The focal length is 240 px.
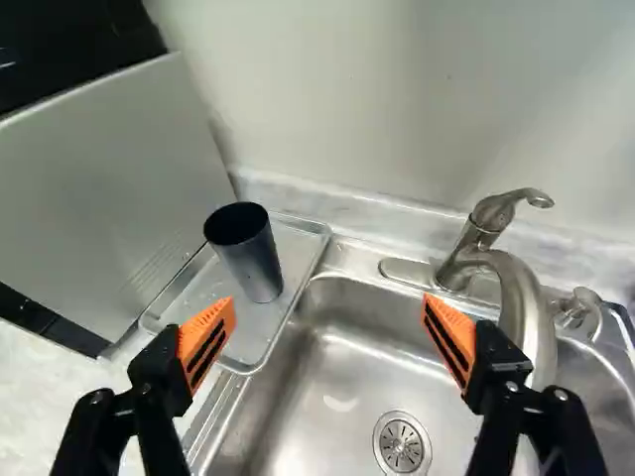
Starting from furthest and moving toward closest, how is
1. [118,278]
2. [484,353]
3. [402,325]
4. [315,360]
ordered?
[315,360] > [402,325] > [118,278] > [484,353]

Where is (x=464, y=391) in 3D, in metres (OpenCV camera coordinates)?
(0.073, 0.076, 0.125)

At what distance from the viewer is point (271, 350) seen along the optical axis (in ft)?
1.161

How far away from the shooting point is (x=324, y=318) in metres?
0.568

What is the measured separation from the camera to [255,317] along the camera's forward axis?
412 mm

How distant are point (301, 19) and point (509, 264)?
0.408m

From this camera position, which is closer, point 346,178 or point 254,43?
point 254,43

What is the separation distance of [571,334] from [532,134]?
33.2cm

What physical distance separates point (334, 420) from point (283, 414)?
108 millimetres

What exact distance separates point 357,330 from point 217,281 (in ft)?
1.101

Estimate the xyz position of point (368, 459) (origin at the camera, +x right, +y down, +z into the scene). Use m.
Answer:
(0.082, 0.412, 0.458)

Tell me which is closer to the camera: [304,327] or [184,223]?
[184,223]

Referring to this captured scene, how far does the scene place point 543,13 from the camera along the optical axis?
0.243 m

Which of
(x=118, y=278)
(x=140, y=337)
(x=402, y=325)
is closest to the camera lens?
(x=118, y=278)

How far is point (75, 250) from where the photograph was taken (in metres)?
0.283

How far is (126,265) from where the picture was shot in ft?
1.141

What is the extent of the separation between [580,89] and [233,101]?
52.4cm

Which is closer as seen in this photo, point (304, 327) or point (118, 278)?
point (118, 278)

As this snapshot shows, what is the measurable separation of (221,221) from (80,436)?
0.292 metres

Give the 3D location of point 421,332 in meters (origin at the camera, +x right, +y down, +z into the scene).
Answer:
(0.199, 0.179, 0.500)

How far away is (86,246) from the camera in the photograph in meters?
0.293

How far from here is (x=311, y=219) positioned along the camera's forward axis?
1.800 ft

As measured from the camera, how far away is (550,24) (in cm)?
24.8
